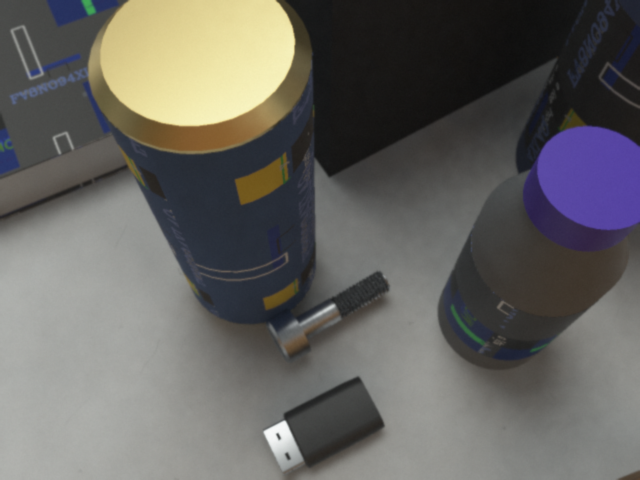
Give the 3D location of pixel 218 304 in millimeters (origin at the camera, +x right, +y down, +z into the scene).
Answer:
(-38, 24, 240)

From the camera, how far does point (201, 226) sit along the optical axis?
0.18 metres

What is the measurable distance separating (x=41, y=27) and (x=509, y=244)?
0.757ft

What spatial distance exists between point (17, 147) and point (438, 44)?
174 millimetres

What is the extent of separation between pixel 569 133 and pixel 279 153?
0.08 m

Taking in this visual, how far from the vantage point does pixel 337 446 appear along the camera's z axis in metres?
0.23

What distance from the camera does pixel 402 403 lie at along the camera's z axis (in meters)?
0.25

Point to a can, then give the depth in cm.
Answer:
(218, 142), 14.3 cm

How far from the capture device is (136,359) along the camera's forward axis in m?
0.26

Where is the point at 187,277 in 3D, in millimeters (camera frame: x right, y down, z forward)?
(-48, 14, 235)

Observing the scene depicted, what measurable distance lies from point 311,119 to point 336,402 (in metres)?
0.11

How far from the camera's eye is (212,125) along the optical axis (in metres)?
0.14

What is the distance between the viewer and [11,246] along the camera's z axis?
0.28 meters

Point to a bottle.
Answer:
[543,249]

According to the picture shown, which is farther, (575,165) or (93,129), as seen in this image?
(93,129)

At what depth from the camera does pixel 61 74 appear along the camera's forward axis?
0.28 metres

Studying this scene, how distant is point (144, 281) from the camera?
0.27m

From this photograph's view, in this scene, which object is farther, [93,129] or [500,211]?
[93,129]

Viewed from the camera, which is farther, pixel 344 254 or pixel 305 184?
pixel 344 254
